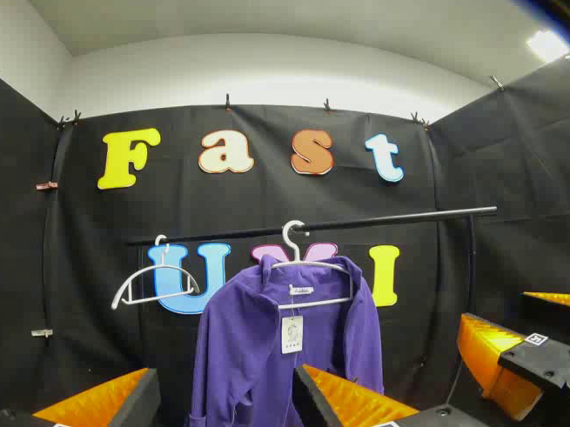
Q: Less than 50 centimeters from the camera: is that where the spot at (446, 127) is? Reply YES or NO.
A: NO.
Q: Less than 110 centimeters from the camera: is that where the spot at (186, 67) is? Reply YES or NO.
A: NO.
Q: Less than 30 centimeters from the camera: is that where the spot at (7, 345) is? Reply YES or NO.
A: NO.
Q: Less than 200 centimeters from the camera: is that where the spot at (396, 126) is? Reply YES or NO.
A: YES.
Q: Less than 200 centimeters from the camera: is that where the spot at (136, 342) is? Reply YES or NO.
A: YES.
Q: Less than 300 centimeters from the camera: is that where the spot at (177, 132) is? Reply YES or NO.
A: YES.
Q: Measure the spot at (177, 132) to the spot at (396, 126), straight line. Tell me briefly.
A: approx 112.6 centimeters
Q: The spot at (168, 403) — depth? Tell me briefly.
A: Roughly 86.7 centimeters.
